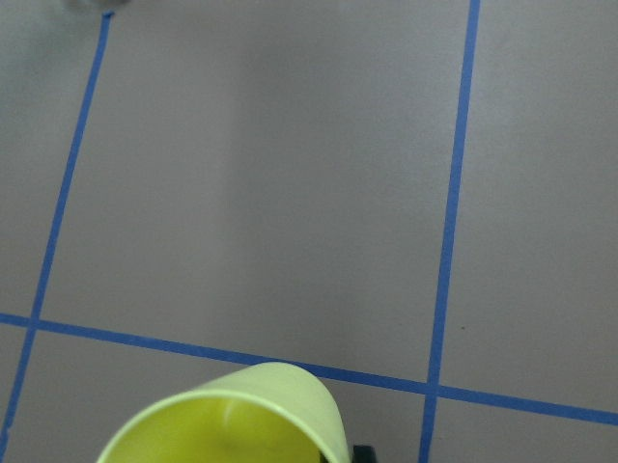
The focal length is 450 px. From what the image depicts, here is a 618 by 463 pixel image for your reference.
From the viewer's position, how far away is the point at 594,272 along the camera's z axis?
0.394 metres

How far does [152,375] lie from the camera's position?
0.423m

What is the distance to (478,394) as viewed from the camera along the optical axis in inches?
15.23

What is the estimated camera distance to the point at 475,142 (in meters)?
0.430

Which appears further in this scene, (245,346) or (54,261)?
(54,261)

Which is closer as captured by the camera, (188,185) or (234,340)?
(234,340)

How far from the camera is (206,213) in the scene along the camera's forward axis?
0.448m

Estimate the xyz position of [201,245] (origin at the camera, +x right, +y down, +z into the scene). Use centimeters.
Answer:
(-10.7, 1.6, 44.2)

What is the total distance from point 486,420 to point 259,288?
231mm

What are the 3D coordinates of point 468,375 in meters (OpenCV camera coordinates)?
(0.140, 0.128, 0.390)

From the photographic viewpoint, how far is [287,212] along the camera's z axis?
43.8cm

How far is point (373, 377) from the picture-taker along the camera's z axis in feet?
1.311

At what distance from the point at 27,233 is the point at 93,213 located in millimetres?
74

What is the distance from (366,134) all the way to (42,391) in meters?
0.405

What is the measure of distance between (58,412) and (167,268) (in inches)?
6.70

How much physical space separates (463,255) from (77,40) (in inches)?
18.90

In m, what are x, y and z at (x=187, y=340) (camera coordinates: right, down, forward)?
(-0.116, 0.106, 0.426)

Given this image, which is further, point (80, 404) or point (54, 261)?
point (54, 261)

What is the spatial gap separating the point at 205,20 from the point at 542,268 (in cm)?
42.9

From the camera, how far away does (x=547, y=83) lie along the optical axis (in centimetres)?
43.2

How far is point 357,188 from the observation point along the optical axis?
435mm
